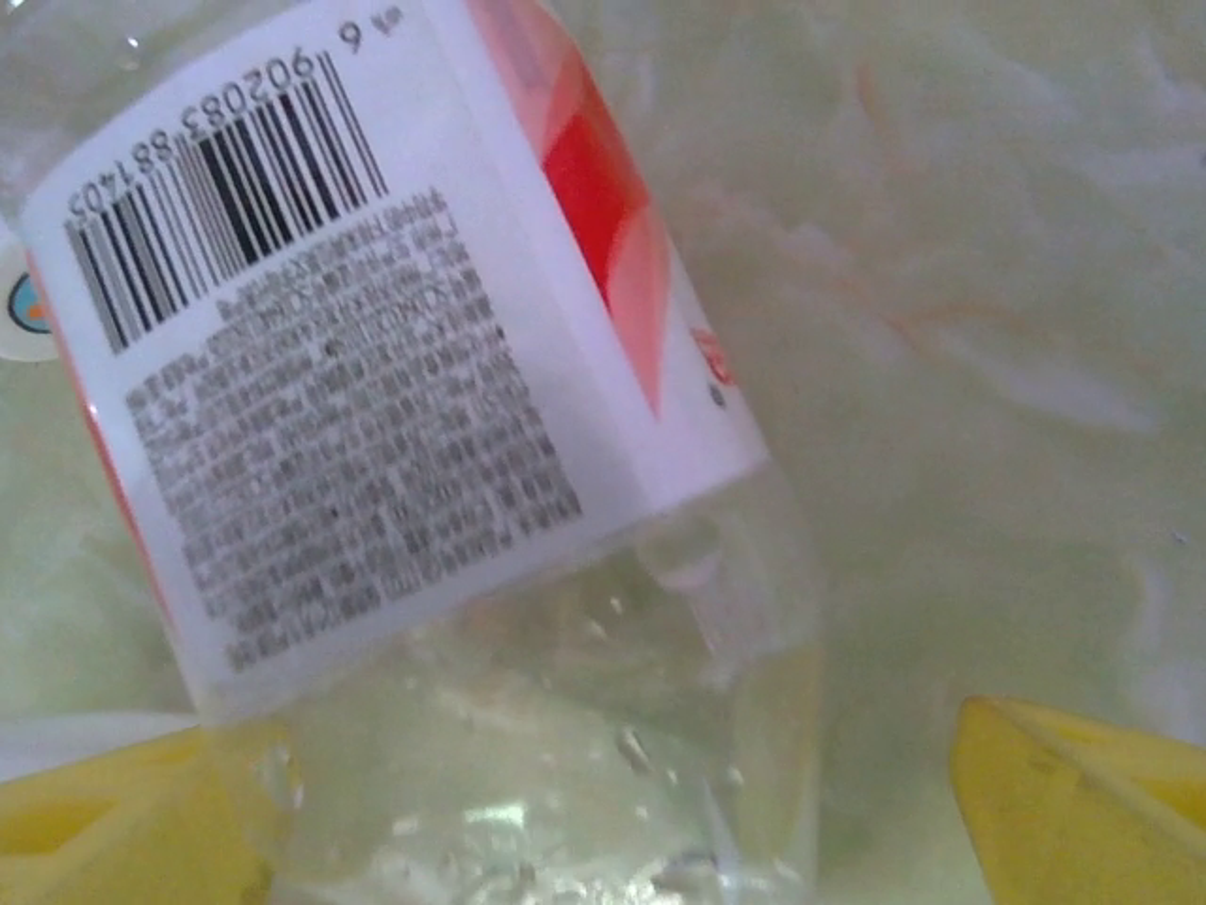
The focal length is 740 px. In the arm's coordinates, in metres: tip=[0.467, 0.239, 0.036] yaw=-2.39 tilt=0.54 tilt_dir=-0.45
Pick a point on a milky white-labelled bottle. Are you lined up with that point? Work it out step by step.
Milky white-labelled bottle: at (458, 504)
Going straight down, the gripper lands at: (648, 699)
Gap right in the picture ≈ -0.003 m
Gap up in the picture ≈ 0.030 m
Picture right, in the arm's axes = (cos(yaw), sin(yaw)) = (cos(-2.39), sin(-2.39)) = (-0.731, -0.683)
Picture up, in the arm's axes = (-sin(yaw), cos(yaw)) = (0.683, -0.731)
Move = gap right * picture right + gap up * picture up = -0.003 * (-0.731, -0.683) + 0.030 * (0.683, -0.731) = (0.023, -0.020) m
New position = tip + move = (0.467, 0.239) + (0.023, -0.020) = (0.490, 0.219) m
Length of the move = sqrt(0.023^2 + (-0.020)^2) = 0.030 m
Lined up (within 0.02 m)? 0.030 >= 0.02, so no
